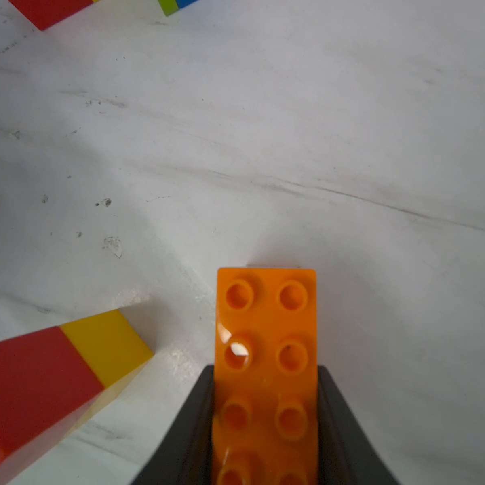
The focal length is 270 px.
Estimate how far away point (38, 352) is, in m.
0.10
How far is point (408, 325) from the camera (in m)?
0.13
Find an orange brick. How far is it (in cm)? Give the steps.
Pixel: (266, 372)
Edges: (214, 376), (317, 376)
Apparent size = 317 − 214 = 103 px
True size ≈ 3.0 cm
Distance = focal length × true size / apparent size = 270 × 3.0 / 103 = 7.9 cm
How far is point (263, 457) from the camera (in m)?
0.07
